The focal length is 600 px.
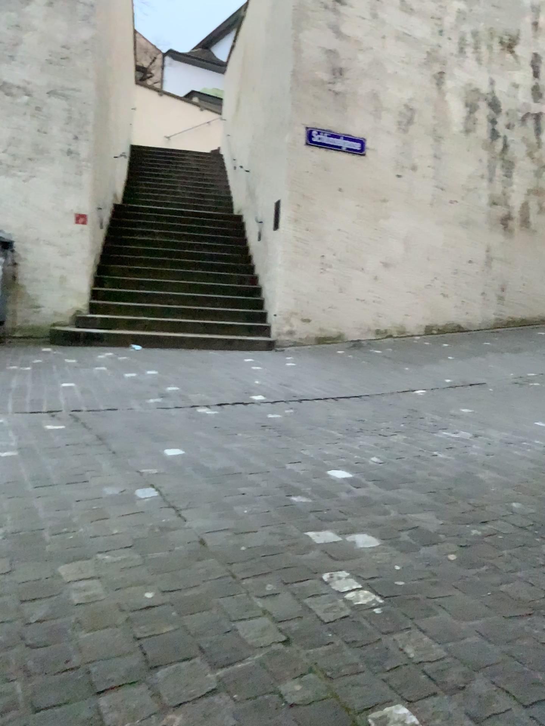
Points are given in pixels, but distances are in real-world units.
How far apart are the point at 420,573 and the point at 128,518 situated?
0.92 m

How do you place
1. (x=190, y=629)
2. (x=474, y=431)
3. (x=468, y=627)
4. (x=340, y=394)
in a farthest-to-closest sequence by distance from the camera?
(x=340, y=394) > (x=474, y=431) > (x=468, y=627) > (x=190, y=629)

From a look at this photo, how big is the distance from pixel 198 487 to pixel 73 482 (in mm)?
477

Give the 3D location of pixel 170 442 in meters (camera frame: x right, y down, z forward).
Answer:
(-0.50, 0.43, 3.00)

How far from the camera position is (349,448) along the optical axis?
119 inches

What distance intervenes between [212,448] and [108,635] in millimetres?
1616

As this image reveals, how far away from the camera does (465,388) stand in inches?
195

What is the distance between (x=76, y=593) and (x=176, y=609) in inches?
10.1

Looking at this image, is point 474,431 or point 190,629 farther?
point 474,431

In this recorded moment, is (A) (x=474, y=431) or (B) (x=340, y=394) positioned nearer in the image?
(A) (x=474, y=431)

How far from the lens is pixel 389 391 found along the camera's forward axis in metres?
4.75

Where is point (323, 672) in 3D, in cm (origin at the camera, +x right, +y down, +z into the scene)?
(11, 65, 124)

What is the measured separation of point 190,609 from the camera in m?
1.44

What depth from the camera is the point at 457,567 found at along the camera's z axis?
1.75 m

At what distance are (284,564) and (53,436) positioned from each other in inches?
68.9

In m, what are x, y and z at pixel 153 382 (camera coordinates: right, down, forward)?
(-0.95, 0.22, 4.86)

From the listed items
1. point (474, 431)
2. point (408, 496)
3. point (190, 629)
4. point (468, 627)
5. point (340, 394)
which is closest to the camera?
point (190, 629)

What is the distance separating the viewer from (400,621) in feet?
4.74

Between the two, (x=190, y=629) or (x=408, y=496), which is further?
(x=408, y=496)

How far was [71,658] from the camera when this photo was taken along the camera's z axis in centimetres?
124

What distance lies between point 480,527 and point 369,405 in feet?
6.97

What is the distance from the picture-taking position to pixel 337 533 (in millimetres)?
1948

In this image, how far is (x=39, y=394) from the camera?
13.9 ft
